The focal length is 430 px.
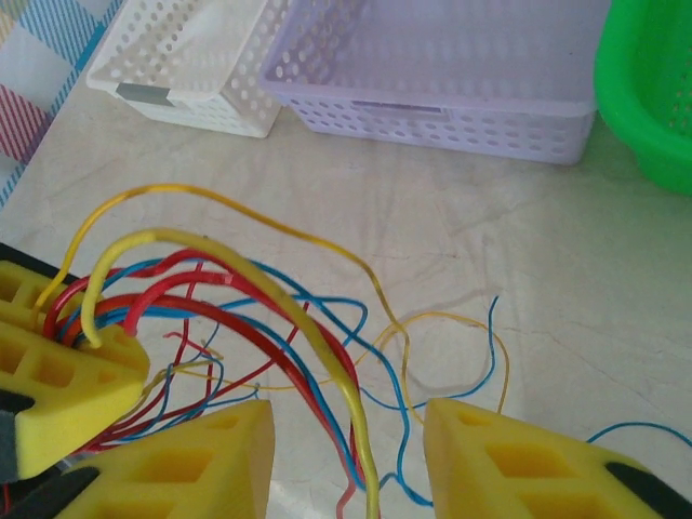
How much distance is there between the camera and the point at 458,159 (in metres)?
0.342

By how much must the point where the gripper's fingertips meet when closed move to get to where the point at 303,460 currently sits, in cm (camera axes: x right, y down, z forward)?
(-2.9, 11.3, 22.1)

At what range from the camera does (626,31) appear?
0.727ft

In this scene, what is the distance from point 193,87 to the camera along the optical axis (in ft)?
1.662

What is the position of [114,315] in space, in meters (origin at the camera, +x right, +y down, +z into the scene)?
(-0.066, 0.016, 0.123)

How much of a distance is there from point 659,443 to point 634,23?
0.231 m

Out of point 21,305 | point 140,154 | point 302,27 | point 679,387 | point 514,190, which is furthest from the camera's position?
point 140,154

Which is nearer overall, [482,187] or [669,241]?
[669,241]

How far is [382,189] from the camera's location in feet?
1.186

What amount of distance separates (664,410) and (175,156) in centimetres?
49.0

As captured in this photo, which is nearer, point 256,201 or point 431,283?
point 431,283

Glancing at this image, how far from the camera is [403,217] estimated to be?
34.5 centimetres

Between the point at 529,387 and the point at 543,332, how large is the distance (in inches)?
1.46

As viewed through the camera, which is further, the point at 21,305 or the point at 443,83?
the point at 443,83

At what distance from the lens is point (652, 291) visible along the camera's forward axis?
0.860 feet

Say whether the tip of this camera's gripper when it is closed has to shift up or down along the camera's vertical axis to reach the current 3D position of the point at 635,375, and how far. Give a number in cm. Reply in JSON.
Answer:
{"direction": "down", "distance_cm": 3.4}

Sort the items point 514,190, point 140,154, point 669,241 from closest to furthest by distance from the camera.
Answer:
point 669,241, point 514,190, point 140,154

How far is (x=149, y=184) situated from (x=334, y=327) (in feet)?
0.965

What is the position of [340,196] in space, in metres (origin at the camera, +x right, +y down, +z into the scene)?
(-0.001, -0.057, 0.376)

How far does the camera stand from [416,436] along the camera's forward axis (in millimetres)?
289

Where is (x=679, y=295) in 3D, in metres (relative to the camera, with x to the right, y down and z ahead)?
(0.206, 0.021, 0.256)

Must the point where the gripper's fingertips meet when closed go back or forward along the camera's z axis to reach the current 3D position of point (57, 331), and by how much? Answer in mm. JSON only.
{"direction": "forward", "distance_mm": 39}

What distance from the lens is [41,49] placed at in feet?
2.079

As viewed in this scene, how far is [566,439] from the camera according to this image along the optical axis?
0.233ft

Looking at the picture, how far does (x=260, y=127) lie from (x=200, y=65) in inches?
6.69

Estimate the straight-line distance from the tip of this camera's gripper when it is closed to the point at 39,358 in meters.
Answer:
0.094

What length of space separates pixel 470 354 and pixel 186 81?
0.454 metres
